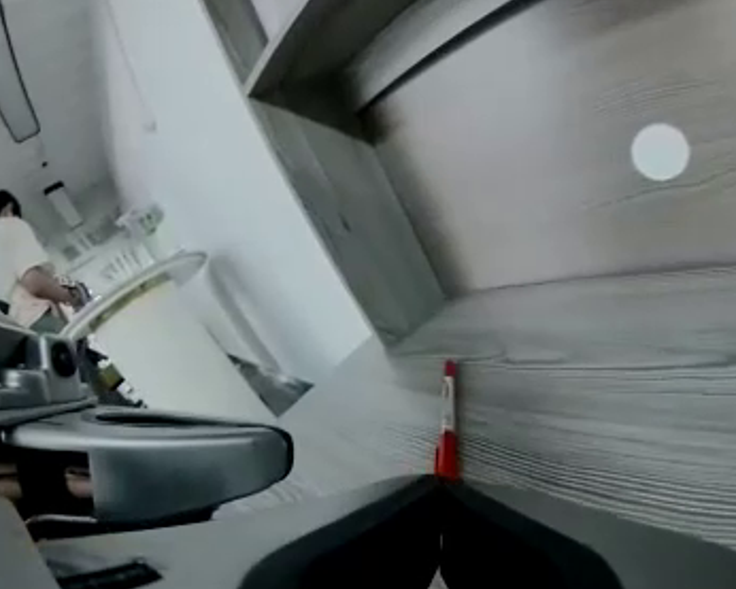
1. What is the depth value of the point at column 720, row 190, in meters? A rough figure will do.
0.16 meters
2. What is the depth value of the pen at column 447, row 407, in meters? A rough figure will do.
0.23 meters
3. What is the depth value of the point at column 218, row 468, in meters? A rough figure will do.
0.11 meters
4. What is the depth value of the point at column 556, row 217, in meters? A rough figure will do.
0.29 meters
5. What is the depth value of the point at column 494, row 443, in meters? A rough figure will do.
0.18 meters
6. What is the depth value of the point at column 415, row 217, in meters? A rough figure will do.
0.42 meters
